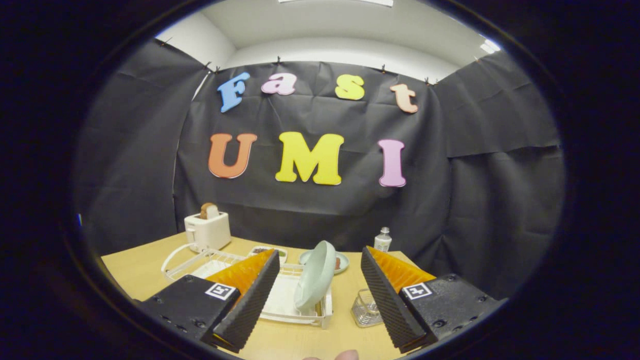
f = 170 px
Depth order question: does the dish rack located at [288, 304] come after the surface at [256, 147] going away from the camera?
Nope
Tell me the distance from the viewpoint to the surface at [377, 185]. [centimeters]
87 cm
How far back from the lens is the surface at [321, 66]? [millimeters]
909 mm
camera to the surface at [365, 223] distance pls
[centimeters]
86 cm
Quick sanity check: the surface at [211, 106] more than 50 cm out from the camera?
Yep
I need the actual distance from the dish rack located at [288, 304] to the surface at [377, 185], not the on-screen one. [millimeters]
771 mm
